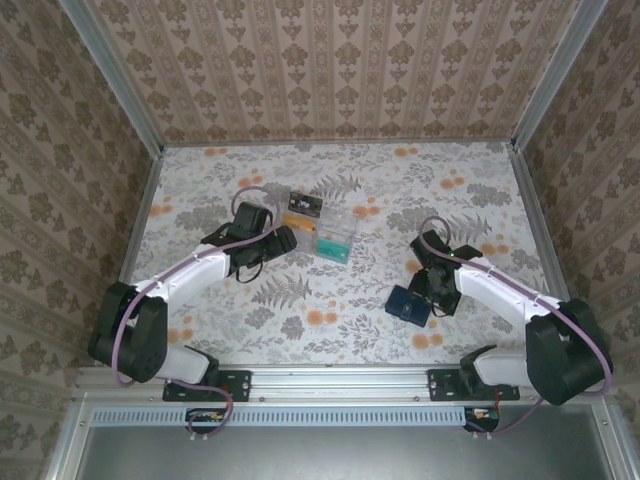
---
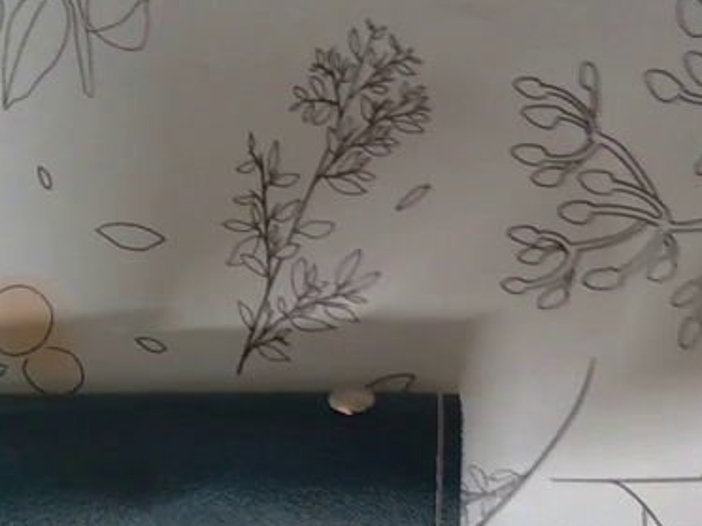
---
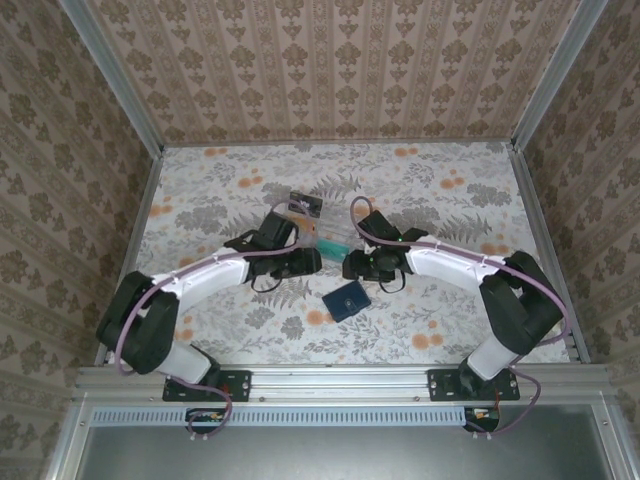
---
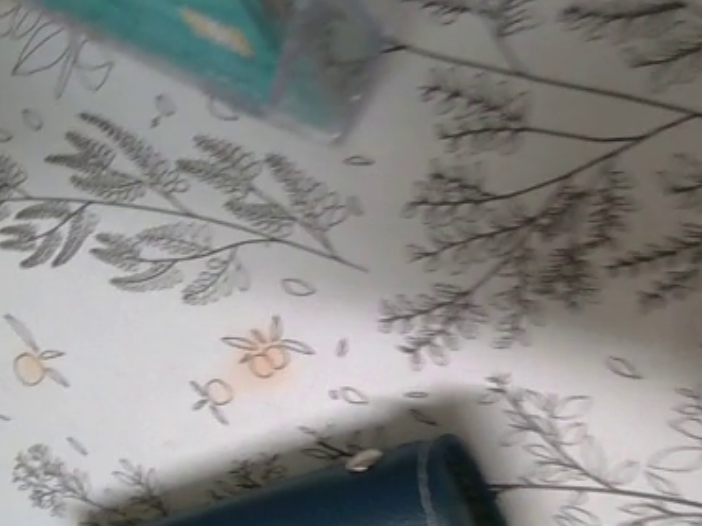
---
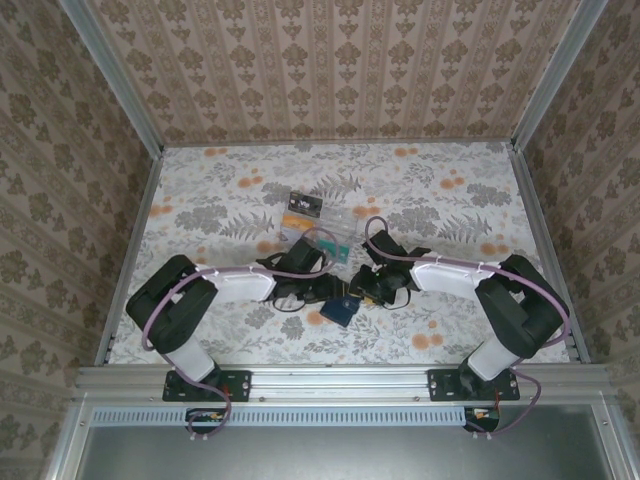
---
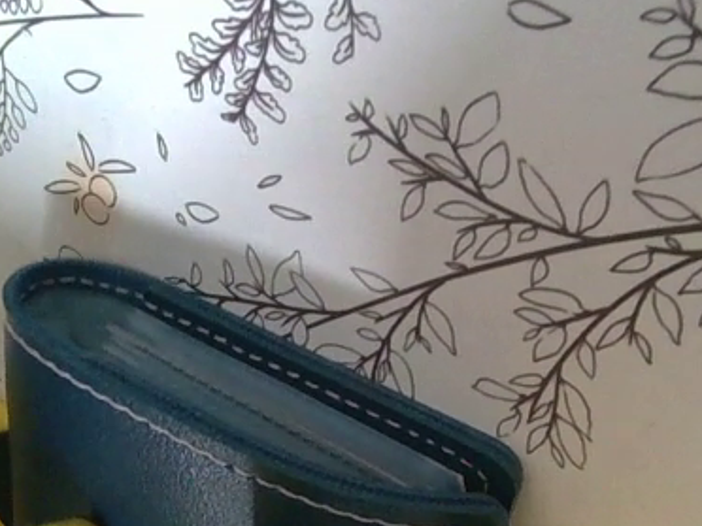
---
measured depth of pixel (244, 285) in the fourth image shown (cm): 15
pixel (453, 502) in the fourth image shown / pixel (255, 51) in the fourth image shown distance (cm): 8
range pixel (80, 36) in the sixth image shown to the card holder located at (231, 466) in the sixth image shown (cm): 6
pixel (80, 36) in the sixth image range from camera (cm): 10
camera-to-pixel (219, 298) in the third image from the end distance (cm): 15
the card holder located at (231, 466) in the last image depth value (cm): 9
